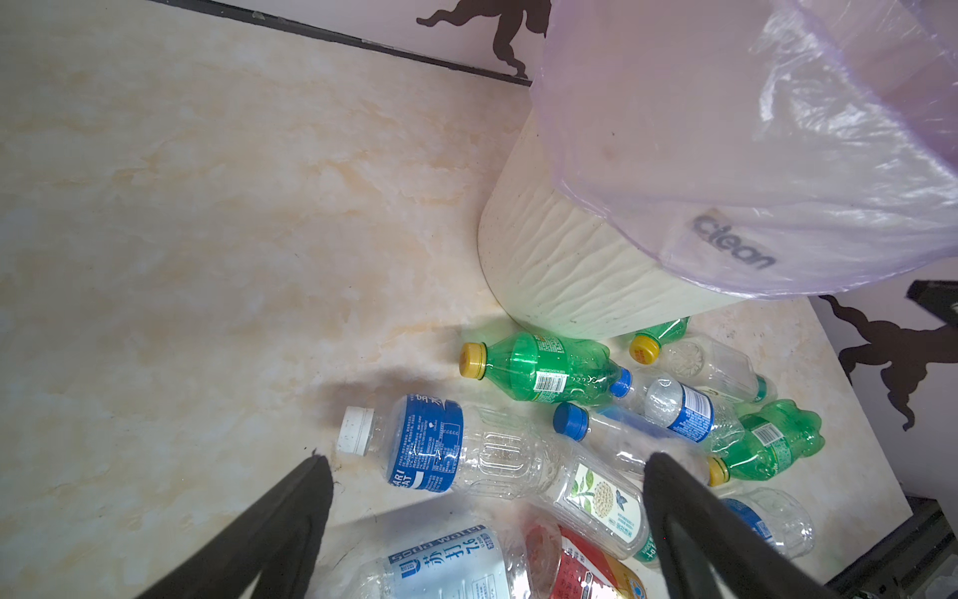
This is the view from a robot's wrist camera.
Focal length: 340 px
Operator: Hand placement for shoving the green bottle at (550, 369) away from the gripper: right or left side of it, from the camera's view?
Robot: Left.
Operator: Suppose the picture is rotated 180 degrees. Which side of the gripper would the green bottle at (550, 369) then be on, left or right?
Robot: Left.
